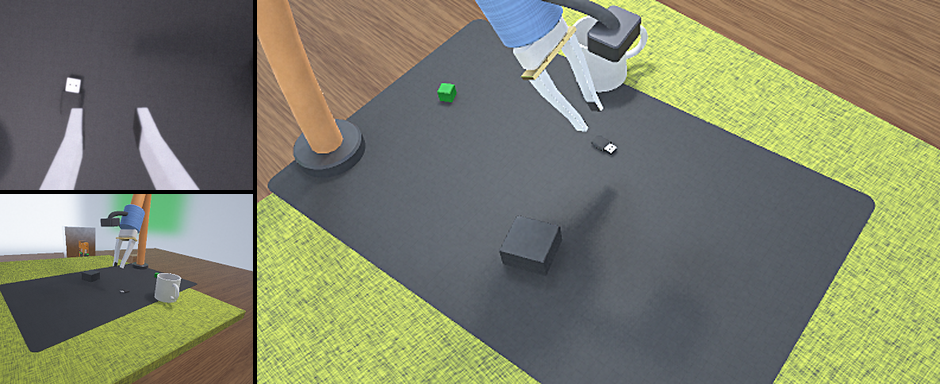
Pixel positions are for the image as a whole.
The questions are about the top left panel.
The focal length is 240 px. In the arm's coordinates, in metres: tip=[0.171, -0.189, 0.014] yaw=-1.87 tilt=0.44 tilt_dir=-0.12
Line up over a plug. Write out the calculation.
Plug: at (71, 96)
Where the gripper would land: (110, 91)
Error right in the picture ≈ -0.035 m
Error up in the picture ≈ -0.003 m
Picture right, in the arm's axes = (cos(yaw), sin(yaw)) = (cos(-1.87), sin(-1.87)) = (-0.295, -0.956)
Picture up, in the arm's axes = (-sin(yaw), cos(yaw)) = (0.956, -0.295)
Move = error right × picture right + error up × picture up = -0.035 × (-0.295, -0.956) + (-0.003) × (0.956, -0.295) = (0.007, 0.034) m
Goal = tip + move = (0.171, -0.189) + (0.007, 0.034) = (0.178, -0.155) m
Length of the move = √(0.007² + 0.034²) = 0.035 m
Lined up before the move (within 0.02 m)? 0.035 ≥ 0.02, so no
